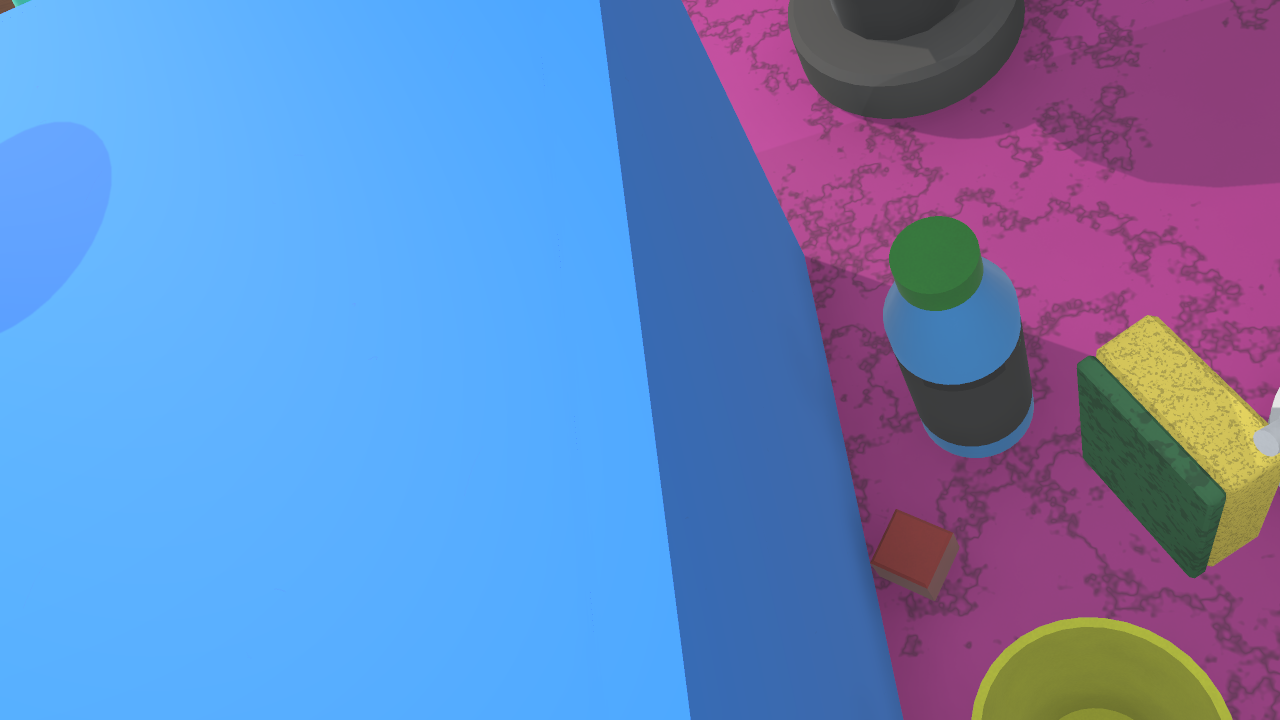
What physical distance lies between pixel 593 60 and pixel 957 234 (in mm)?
165

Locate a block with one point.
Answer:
(915, 554)

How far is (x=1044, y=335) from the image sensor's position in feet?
1.629

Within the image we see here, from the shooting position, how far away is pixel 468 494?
23.0 cm

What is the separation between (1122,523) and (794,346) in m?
0.154

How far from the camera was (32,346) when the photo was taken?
0.299 meters

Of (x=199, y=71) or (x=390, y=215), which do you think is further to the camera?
(x=199, y=71)

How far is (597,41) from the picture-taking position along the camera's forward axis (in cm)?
26.9

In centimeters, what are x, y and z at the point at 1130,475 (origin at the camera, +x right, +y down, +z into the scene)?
(15.8, 3.7, 36.0)

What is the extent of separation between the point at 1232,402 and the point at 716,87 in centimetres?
21.1

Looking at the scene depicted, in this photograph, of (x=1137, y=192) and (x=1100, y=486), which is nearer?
(x=1100, y=486)

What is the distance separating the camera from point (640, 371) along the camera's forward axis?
22.7 cm

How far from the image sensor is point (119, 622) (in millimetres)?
250

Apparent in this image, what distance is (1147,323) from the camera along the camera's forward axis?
1.086ft

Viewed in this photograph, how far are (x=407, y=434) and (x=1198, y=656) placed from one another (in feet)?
1.095

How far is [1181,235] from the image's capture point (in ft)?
1.617

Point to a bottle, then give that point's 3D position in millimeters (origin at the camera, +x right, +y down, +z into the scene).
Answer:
(958,339), at (112, -7, 393)

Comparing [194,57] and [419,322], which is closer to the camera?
[419,322]

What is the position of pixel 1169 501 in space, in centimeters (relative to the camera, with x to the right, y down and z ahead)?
(16.1, 4.3, 33.8)
